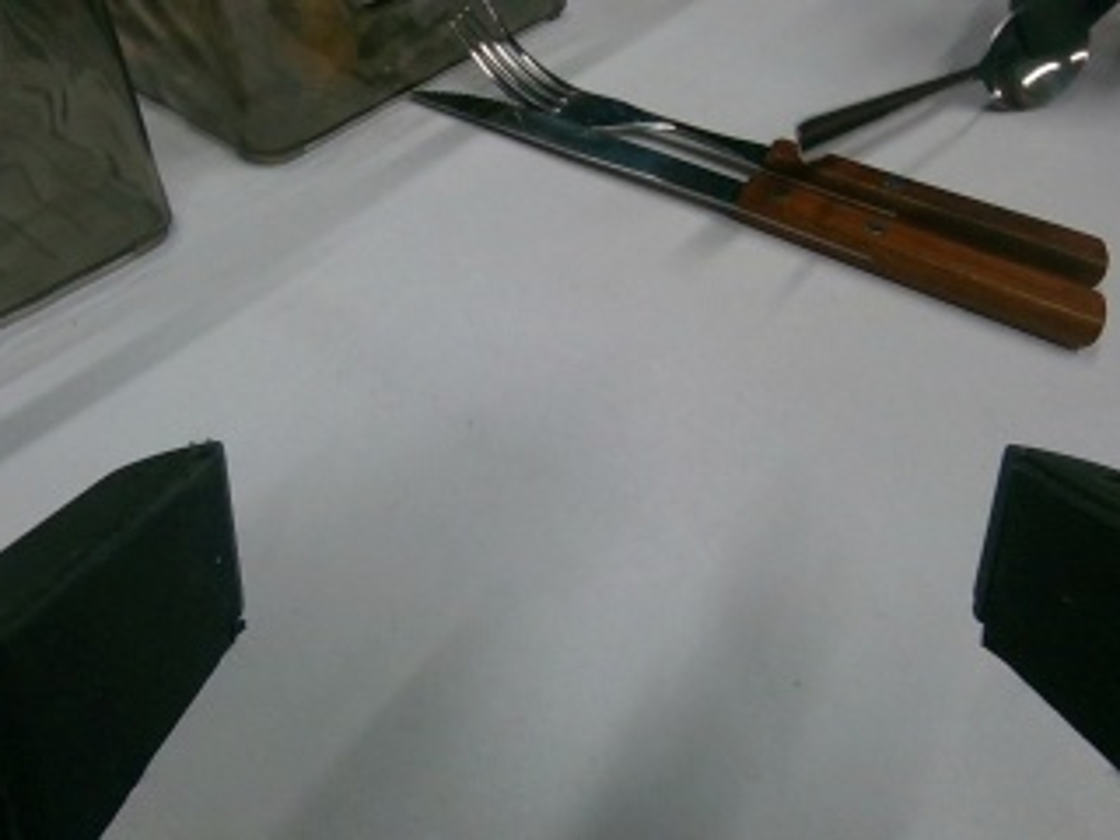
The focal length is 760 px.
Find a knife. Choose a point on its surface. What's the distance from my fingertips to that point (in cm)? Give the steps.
Where the fingertips would meet: pixel (603, 469), depth: about 11.4 cm
Knife: pixel (1030, 299), depth: about 19.7 cm
Ahead = object depth - fingertip depth = 19.7 - 11.4 = 8.3 cm
Right of the fingertips: about 11.9 cm
Down from the fingertips: about -3.9 cm
Total distance = sqrt(ahead^2 + right^2 + down^2) = sqrt(8.3^2 + 11.9^2 + (-3.9)^2) = 15.0 cm
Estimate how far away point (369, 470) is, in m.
0.156
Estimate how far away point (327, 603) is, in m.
0.138
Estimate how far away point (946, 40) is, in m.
0.316
